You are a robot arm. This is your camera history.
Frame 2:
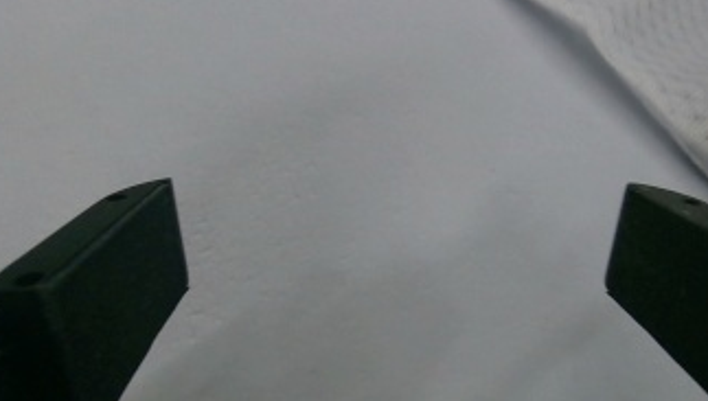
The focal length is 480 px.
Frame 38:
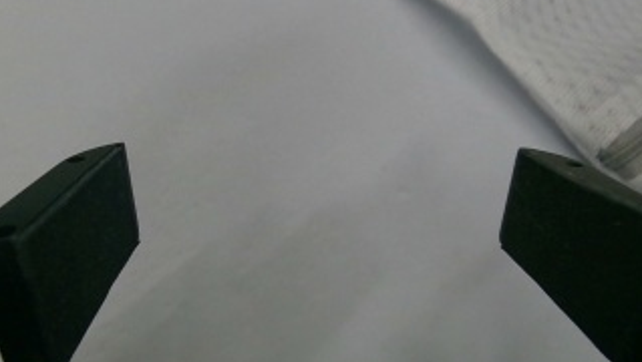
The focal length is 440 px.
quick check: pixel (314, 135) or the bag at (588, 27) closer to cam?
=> For pixel (314, 135) versus the bag at (588, 27), closer to the camera is pixel (314, 135).
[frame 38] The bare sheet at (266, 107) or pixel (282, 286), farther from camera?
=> Of the bare sheet at (266, 107) and pixel (282, 286), the camera is farther from the bare sheet at (266, 107).
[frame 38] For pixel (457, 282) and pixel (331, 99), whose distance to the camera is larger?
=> Out of pixel (457, 282) and pixel (331, 99), the one further from the camera is pixel (331, 99).
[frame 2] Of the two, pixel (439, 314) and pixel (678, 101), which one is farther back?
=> When pixel (439, 314) and pixel (678, 101) are compared by camera distance, the farther is pixel (678, 101).
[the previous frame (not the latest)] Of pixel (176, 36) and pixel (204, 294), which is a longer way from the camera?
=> Of pixel (176, 36) and pixel (204, 294), the one sitting further away is pixel (176, 36).
